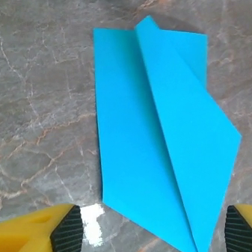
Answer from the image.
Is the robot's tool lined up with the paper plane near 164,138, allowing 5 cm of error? Yes
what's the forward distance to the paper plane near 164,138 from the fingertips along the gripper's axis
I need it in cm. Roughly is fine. 9 cm
